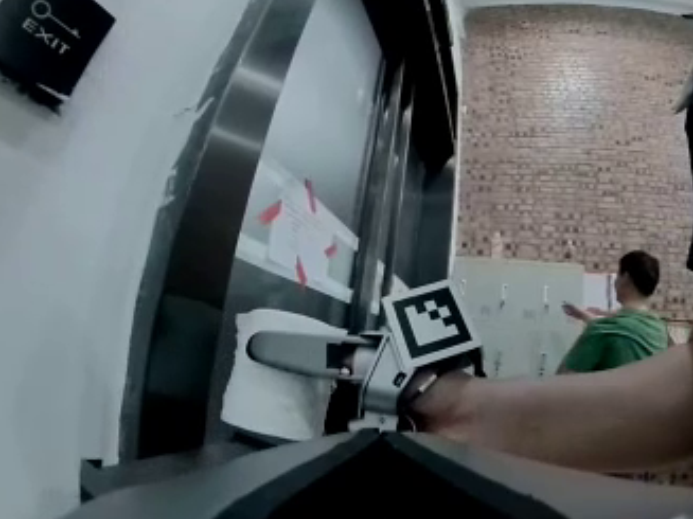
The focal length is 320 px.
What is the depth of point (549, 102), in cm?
259.9
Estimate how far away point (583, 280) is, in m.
2.17
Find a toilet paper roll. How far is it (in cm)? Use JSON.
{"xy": [268, 403], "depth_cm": 24.1}
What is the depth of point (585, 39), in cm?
262.3
